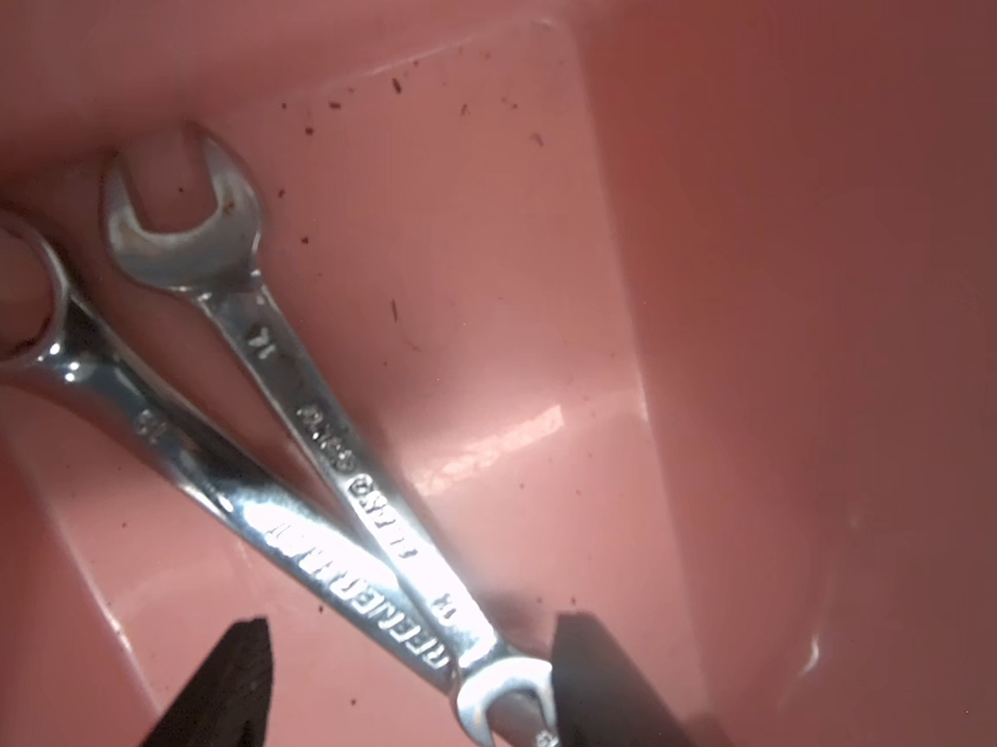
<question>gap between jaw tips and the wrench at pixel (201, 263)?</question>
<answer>7.6 centimetres</answer>
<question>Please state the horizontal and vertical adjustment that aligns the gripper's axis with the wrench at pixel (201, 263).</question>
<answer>4.5 centimetres to the left / 4.0 centimetres up</answer>
